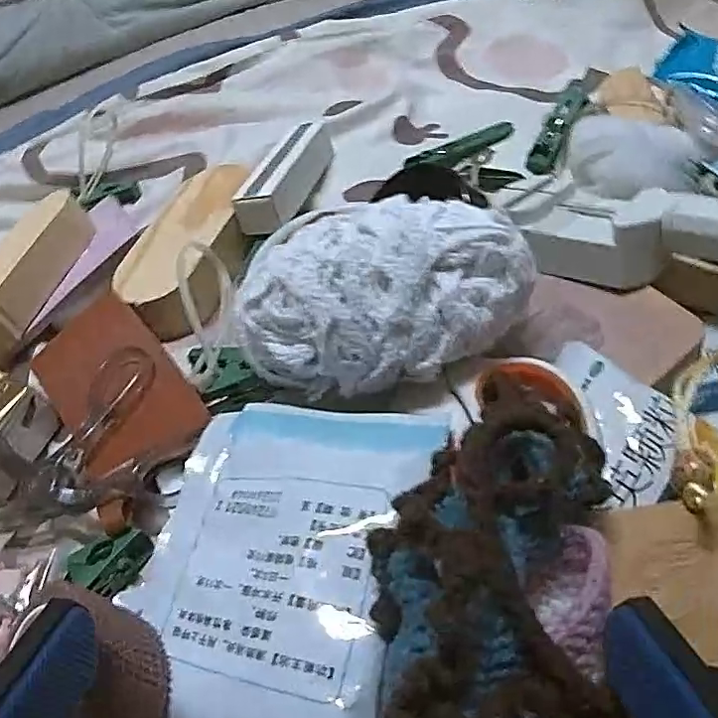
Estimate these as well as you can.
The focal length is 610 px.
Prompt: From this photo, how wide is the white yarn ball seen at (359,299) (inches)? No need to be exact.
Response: 2in

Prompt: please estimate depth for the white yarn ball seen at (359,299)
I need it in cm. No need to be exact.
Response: 15cm

